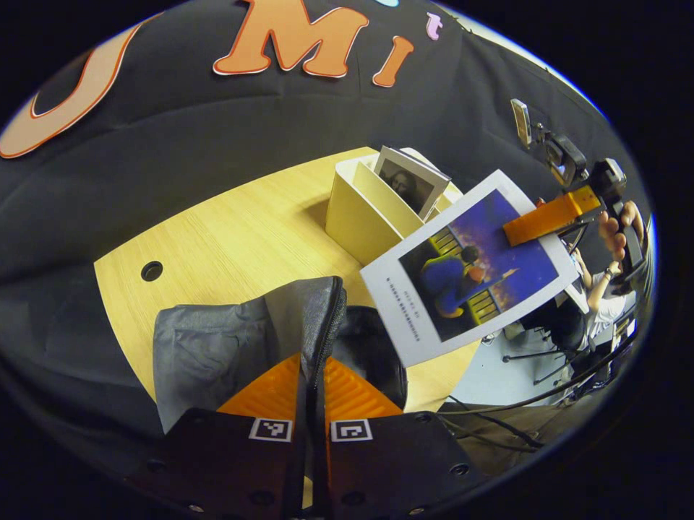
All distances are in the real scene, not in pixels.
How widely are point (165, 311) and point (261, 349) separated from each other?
187mm

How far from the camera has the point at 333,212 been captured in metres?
0.510

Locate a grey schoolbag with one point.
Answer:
(251,339)

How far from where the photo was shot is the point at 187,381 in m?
0.236

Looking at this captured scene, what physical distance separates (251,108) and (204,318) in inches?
20.33

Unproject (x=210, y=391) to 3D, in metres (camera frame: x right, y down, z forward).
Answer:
(-0.189, 0.221, 0.240)

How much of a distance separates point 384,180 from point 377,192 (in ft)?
0.198

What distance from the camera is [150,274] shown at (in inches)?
14.26

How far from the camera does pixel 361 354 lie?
0.358 metres

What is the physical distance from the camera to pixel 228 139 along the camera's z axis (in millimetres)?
426

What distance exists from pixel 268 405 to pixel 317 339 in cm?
6.0

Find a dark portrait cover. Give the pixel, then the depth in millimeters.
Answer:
(410, 184), 473 millimeters

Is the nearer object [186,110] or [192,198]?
[186,110]

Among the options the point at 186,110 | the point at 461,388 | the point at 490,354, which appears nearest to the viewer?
the point at 186,110

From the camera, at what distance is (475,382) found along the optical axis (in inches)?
42.16

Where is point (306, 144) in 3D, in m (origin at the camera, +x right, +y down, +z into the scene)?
(-0.113, -0.428, 0.656)

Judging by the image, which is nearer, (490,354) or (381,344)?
(381,344)

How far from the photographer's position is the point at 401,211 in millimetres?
463

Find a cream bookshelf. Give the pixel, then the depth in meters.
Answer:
(359, 209), 0.447 meters

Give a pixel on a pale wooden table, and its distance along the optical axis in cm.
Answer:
(222, 238), 47.7 cm

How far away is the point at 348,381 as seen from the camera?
10.3cm
